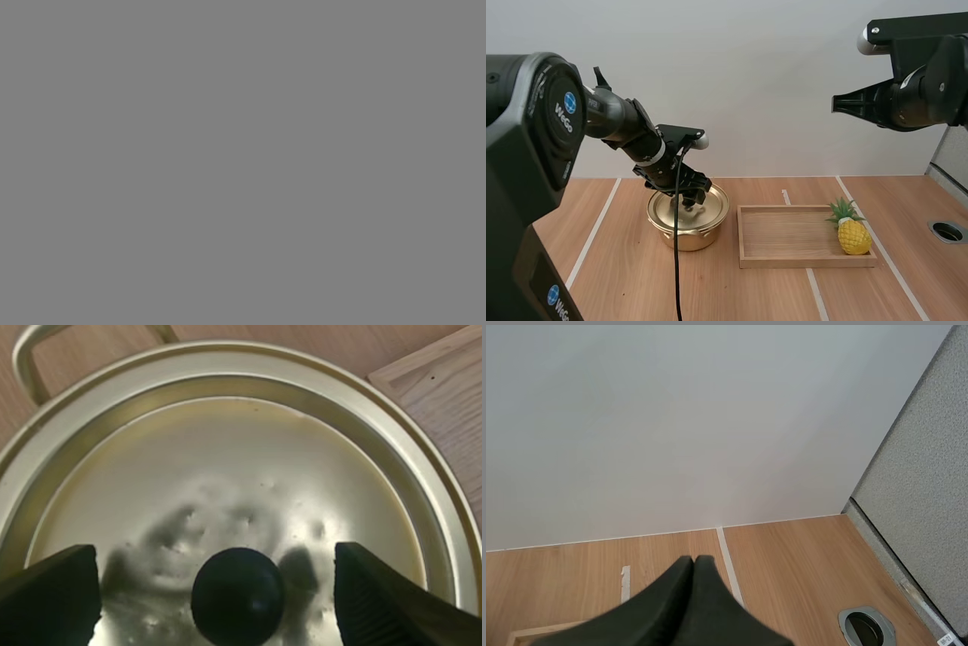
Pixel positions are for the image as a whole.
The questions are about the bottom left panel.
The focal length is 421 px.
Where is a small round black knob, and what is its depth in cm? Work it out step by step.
Location: (238, 598)
Opposite edges: (191, 599), (284, 599)
Apparent span = 284 - 191 = 93 px
Physical span: about 2.4 cm
Depth = focal length * physical span / apparent span = 421 * 2.4 / 93 = 10.9 cm
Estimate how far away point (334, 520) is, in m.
0.14
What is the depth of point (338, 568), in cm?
11.5
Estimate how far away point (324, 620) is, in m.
0.13
